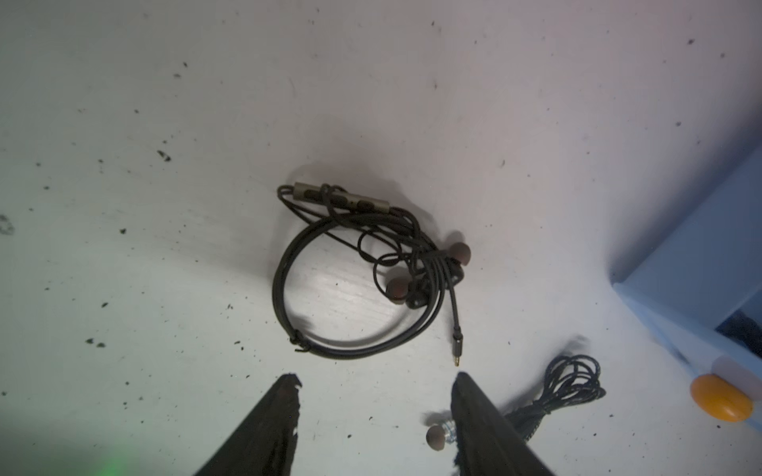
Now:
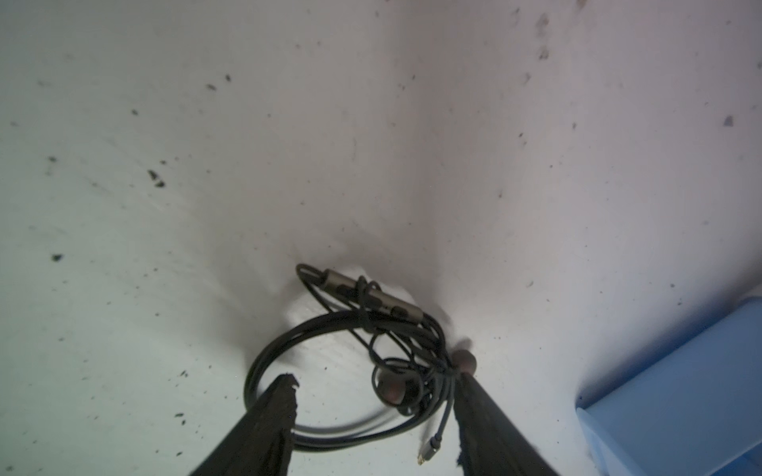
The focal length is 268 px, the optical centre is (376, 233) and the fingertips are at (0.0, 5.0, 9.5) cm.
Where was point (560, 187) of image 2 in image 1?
[494, 58]
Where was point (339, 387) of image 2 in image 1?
[354, 300]
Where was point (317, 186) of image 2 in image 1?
[275, 126]
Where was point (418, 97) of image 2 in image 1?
[328, 25]
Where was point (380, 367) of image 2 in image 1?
[377, 268]
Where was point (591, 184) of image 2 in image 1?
[526, 45]
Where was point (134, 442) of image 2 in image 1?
[213, 369]
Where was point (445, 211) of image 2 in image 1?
[389, 115]
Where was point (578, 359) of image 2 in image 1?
[594, 232]
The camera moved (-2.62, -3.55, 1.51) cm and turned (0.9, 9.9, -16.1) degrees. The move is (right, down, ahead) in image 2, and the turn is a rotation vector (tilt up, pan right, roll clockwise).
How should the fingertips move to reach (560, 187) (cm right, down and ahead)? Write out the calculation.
In image 1: (494, 58)
Lens distortion: small, but non-square pixels can throw off triangulation
Depth by eye ≈ 10.4 cm
Right of the camera = (x − centre x) × depth / focal length = (560 − 376) × 10.4 / 268 = 7.1 cm
Down from the camera = (y − centre y) × depth / focal length = (187 − 233) × 10.4 / 268 = -1.8 cm
From the fingertips = (right, down, depth) − fingertips = (7.1, -1.8, 10.4) − (0.0, 5.0, 9.5) = (7.1, -6.8, 0.9) cm
Would the fingertips close on that exact spot? no
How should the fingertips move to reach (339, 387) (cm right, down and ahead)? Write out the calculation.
In image 1: (354, 300)
Lens distortion: small
Without the rotation = (354, 300) rotated by (-0.9, -9.9, 16.1) degrees = (287, 291)
Shift in y = 291 − 387 = -96 px
Pixels from centre = 291 − 233 = 58 px
Depth = (focal length × move down − pixels from centre × move ahead) / shift = (268 × (-3.55) − 58 × 1.51) / (-96) = (-951.4 − 87.58) / (-96) = -1038.98 / (-96) = 10.8 cm
Right of the camera ≈ -1.5 cm
Down from the camera ≈ 5.8 cm
From the fingertips = (right, down, depth) − fingertips = (-1.5, 5.8, 10.8) − (0.0, 5.0, 9.5) = (-1.5, 0.8, 1.3) cm
Would the fingertips close on that exact spot? maybe
